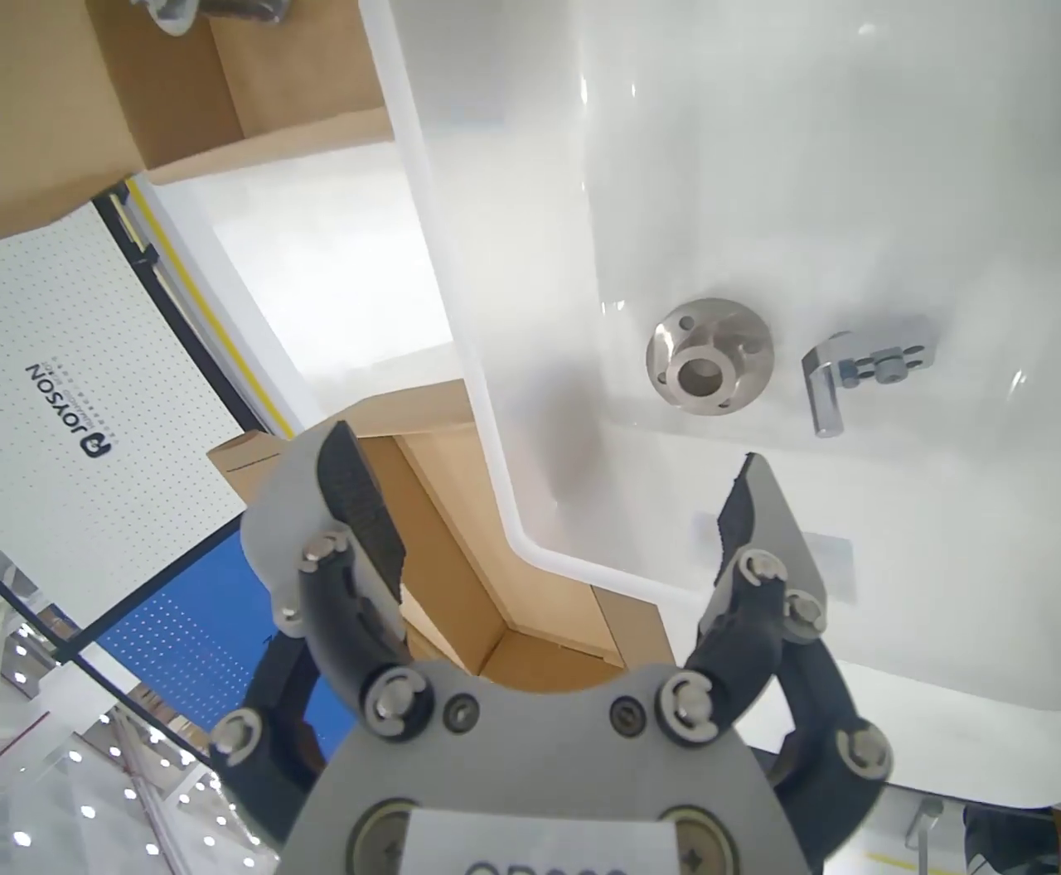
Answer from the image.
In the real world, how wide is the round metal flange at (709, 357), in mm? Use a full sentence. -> The round metal flange at (709, 357) measures 54 millimeters across.
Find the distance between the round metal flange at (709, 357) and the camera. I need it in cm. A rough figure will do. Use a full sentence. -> In camera coordinates, the round metal flange at (709, 357) has a depth of 17 centimeters.
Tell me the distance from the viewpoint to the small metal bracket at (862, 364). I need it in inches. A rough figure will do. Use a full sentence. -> In this image, the depth of the small metal bracket at (862, 364) is roughly 6 inches.
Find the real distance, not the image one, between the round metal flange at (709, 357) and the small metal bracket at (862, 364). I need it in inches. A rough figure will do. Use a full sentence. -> The real-world distance between the round metal flange at (709, 357) and the small metal bracket at (862, 364) is approximately 2 inches.
